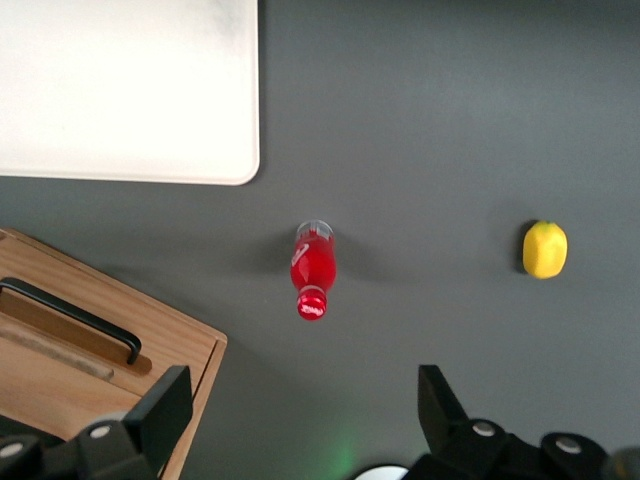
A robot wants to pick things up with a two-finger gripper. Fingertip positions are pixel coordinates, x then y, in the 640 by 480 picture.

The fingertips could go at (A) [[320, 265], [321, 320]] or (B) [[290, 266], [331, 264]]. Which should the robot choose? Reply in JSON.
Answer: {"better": "A", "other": "misses"}

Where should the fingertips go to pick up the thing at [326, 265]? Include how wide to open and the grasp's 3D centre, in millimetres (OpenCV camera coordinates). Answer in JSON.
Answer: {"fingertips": [[292, 293], [332, 291]], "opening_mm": 40, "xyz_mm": [-13, 53, 391]}

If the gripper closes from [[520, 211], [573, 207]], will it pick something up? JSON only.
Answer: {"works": false, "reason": "misses"}

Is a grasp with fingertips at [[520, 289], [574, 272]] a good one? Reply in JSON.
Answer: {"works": false, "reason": "misses"}

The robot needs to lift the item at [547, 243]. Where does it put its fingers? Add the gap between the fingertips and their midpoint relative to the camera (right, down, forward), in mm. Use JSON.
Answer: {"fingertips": [[513, 247], [566, 225]], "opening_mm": 75, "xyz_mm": [294, -5, 525]}

